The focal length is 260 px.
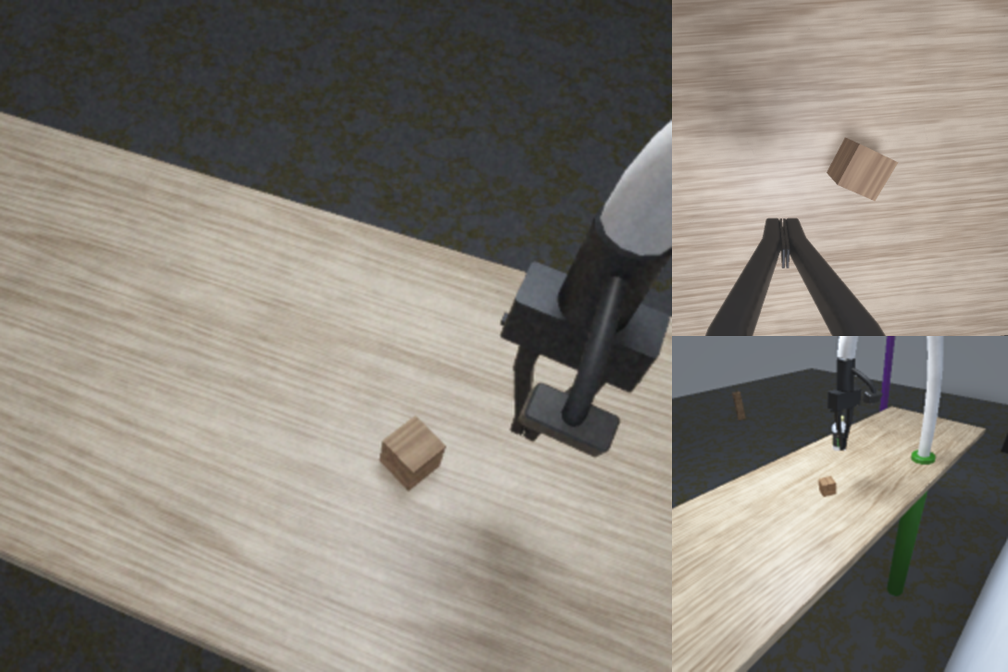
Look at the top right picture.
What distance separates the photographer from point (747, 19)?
0.746 ft

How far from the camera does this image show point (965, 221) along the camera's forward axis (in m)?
0.357

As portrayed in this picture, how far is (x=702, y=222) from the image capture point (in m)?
0.258

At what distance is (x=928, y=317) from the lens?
38.8 cm

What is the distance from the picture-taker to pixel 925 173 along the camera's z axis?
1.058ft

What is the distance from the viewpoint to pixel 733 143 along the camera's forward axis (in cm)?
24.9

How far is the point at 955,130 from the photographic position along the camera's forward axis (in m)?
0.318
